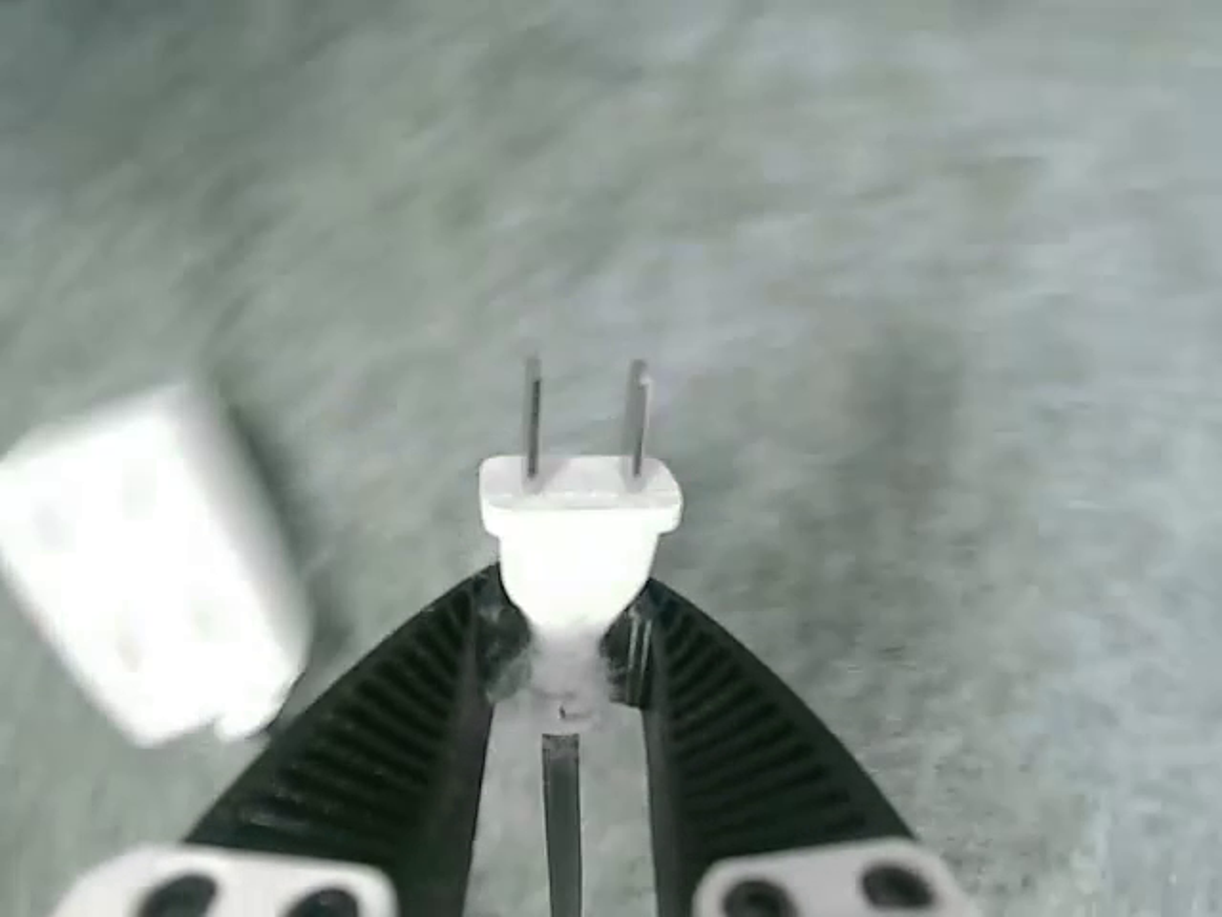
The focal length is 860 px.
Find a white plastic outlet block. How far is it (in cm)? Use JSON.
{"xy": [144, 564], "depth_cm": 15.2}
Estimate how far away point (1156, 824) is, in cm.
22.4
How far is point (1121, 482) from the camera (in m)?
0.188
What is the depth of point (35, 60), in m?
0.131
